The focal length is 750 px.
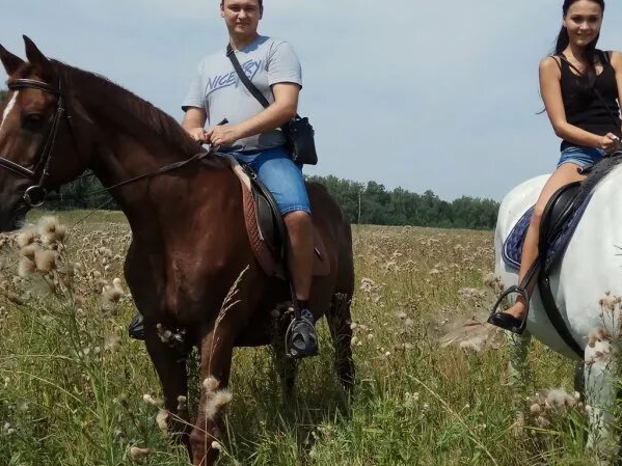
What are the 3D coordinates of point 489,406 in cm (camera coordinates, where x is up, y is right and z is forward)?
(-106, 110, 451)

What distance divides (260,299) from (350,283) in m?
1.68

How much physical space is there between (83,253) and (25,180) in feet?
12.3

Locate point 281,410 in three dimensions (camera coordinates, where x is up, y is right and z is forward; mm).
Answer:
(-1216, -192, 5148)

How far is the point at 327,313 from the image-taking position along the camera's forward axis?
6039 millimetres

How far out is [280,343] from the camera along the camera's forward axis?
5077mm

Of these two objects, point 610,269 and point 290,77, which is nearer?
point 610,269

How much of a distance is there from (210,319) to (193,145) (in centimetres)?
105

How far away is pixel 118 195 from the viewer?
173 inches

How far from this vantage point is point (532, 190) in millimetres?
5624

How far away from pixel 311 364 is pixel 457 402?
1.72 meters

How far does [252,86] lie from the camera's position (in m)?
5.06

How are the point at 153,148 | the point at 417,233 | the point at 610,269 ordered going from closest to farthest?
the point at 610,269, the point at 153,148, the point at 417,233

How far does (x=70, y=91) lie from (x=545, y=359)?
157 inches

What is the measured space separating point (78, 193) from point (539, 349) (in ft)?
12.5

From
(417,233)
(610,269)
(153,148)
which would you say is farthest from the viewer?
(417,233)

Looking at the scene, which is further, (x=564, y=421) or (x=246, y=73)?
(x=246, y=73)

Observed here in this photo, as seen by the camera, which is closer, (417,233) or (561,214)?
(561,214)

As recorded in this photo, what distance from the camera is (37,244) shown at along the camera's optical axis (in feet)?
9.64

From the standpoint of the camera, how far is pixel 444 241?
17492 mm

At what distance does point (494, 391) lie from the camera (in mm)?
4988

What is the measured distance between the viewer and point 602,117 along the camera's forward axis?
5.01m

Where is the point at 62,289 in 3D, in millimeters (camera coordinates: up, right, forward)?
(-212, -917, 2902)
